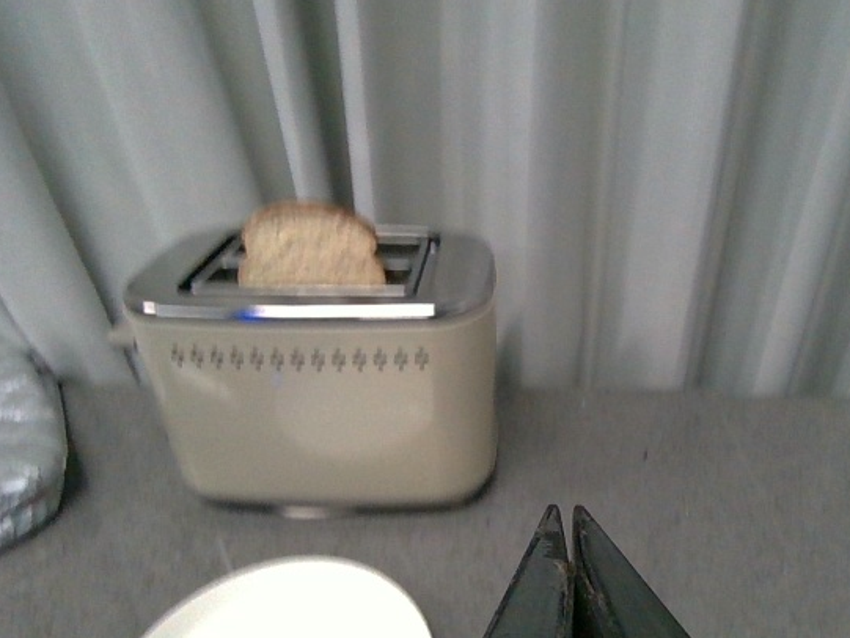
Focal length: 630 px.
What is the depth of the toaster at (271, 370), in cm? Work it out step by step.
Physical span ≈ 23.9 cm
Opposite edges: (147, 374), (494, 363)
Apparent span = √((494 − 147)² + (374 − 363)²) = 347 px
Distance from the camera = focal length × physical span ÷ apparent span = 630 × 23.9 ÷ 347 = 43.4 cm
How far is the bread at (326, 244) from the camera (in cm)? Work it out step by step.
Physical span ≈ 9.4 cm
Opposite edges: (244, 244), (376, 244)
Apparent span = 376 − 244 = 132 px
Distance from the camera = focal length × physical span ÷ apparent span = 630 × 9.4 ÷ 132 = 44.9 cm
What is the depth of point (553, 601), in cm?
7.6
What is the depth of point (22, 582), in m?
0.439
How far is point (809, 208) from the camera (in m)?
0.556
